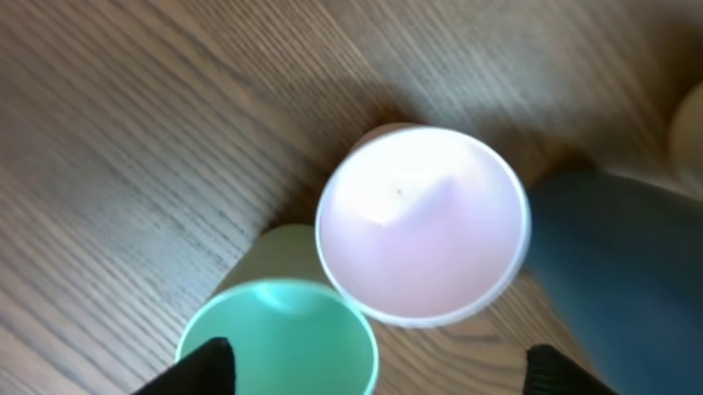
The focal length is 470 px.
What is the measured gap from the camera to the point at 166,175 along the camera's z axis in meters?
0.248

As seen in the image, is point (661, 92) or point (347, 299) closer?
point (347, 299)

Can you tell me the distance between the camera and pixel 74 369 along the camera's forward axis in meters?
0.279

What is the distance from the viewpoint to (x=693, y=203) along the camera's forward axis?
0.560ft

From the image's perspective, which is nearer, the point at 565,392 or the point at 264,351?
the point at 565,392

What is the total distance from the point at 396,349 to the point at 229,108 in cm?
16.6

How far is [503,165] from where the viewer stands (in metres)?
0.161

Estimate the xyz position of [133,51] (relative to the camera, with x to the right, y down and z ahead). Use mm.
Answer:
(-104, -70, 230)

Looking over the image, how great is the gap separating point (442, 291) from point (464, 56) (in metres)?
0.119

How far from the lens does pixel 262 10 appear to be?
22.5cm

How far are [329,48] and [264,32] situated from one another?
32mm

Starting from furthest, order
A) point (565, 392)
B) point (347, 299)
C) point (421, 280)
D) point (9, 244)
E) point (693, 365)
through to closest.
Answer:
point (9, 244)
point (421, 280)
point (347, 299)
point (693, 365)
point (565, 392)

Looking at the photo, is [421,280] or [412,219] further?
[412,219]

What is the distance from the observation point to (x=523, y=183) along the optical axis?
9.88 inches

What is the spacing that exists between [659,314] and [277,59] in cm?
19.1

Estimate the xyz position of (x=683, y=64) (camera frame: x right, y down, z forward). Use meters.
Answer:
(0.174, -0.070, 0.232)

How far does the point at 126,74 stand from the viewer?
0.233 m

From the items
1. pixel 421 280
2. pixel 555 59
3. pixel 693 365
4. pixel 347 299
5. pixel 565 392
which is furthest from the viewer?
pixel 555 59

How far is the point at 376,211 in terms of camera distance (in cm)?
24.3

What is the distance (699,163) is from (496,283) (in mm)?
143

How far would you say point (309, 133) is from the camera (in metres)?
0.242

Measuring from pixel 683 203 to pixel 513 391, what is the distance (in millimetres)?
169

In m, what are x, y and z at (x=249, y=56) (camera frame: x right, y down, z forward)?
(-0.049, -0.068, 0.231)
